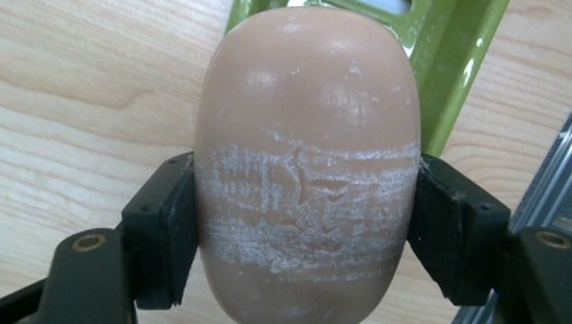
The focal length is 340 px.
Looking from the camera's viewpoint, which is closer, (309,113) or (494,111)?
(309,113)

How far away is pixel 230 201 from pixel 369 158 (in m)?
0.03

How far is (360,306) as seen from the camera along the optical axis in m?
0.08

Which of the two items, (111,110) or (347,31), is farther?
(111,110)

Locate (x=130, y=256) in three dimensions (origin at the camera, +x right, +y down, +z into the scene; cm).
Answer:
(-3.1, 1.9, 6.6)

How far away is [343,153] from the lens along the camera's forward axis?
70mm

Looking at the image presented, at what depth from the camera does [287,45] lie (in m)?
0.07

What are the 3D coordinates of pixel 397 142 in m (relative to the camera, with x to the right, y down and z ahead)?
(0.024, -0.004, 0.074)

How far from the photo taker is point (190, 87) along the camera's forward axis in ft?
0.51

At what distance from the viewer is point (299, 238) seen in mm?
74

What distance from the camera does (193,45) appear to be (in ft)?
0.49

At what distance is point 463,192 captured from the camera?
74 millimetres

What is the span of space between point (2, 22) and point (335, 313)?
7.11 inches

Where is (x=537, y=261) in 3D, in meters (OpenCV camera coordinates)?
(0.044, 0.018, 0.059)

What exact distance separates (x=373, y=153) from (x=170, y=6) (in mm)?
122

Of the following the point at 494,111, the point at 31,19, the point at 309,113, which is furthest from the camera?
the point at 494,111

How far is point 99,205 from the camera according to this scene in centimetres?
16.8

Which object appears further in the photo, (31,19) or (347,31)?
(31,19)

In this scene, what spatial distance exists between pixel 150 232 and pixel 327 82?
1.82 inches

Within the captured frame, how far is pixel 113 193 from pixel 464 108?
0.591 ft

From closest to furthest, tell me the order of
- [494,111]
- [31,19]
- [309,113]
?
[309,113]
[31,19]
[494,111]

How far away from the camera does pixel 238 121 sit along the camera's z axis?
69mm

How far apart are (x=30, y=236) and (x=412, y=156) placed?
0.627 feet
